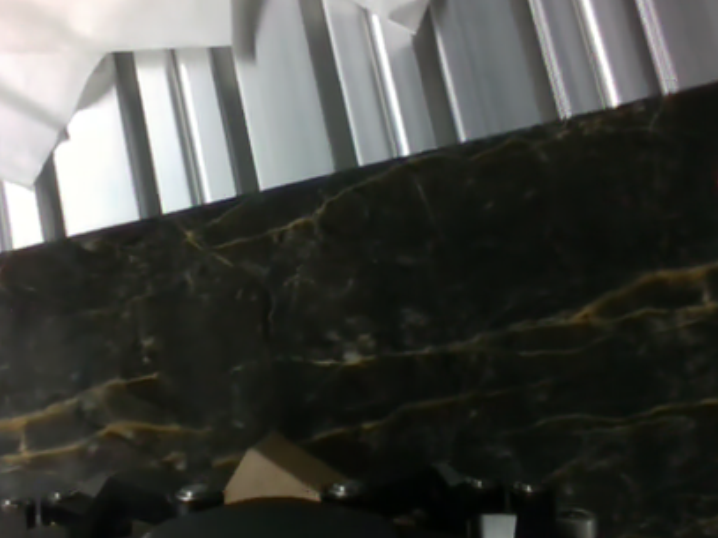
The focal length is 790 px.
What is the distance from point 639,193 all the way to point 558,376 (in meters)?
0.074

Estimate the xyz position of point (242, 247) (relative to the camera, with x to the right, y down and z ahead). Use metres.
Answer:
(-0.045, -0.008, 0.304)

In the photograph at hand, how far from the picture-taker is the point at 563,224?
0.303 m

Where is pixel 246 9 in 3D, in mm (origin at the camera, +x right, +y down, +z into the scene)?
(-45, -104, 316)

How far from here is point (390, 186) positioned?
1.005 ft

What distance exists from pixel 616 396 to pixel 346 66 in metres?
0.159

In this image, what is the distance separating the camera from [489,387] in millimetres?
296

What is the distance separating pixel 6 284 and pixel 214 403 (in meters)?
0.096

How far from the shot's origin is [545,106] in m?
0.309

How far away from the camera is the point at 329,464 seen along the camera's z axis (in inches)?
11.55

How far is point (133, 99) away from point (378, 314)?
131 millimetres

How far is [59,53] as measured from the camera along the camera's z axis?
0.308 m

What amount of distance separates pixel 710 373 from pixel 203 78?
21.8cm

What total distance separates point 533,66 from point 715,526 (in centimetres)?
17.6

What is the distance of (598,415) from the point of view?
0.295 meters

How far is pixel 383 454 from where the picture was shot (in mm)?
294

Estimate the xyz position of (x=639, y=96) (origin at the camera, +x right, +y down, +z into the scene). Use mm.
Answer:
(104, -65, 309)

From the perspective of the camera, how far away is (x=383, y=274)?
30.2 cm
